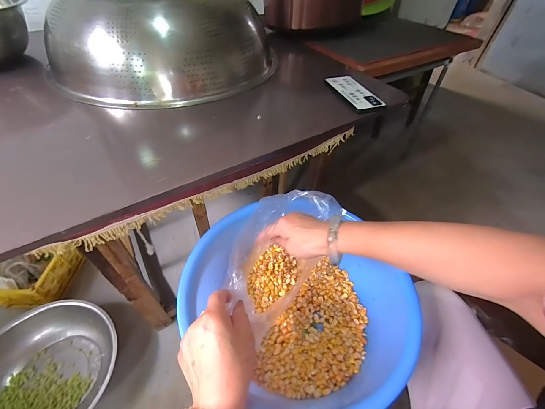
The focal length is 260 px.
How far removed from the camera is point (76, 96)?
526 mm

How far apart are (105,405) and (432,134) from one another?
6.847 ft

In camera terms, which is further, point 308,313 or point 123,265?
point 123,265

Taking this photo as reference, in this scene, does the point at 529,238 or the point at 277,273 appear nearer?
the point at 529,238

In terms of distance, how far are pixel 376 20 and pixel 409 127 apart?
2.988ft

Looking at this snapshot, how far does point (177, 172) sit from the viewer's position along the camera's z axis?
863 millimetres

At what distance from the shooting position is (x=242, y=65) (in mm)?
623

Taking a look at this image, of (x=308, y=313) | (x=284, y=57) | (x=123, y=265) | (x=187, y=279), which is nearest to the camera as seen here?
(x=187, y=279)

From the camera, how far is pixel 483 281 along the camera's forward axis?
262 mm

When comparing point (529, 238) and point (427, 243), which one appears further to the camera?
point (427, 243)

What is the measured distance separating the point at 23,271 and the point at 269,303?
856 mm

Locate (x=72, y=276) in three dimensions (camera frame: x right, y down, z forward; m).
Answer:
(-0.732, 0.262, 0.933)

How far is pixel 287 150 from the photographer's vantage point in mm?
535

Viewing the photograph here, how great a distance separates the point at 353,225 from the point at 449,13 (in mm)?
2385

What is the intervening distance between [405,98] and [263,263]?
1.716 feet

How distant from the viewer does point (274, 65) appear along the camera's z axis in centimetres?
70.4

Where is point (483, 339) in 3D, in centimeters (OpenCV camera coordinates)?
(30.5, 19.6, 36.9)

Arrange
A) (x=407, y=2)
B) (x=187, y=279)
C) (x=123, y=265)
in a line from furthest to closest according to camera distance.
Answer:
1. (x=407, y=2)
2. (x=123, y=265)
3. (x=187, y=279)

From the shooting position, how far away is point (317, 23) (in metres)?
0.928

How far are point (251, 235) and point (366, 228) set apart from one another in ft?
0.673

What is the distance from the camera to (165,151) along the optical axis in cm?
81.3

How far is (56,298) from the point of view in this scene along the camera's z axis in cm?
87.0

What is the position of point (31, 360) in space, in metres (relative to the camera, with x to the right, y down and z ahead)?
(-0.703, 0.454, 0.744)
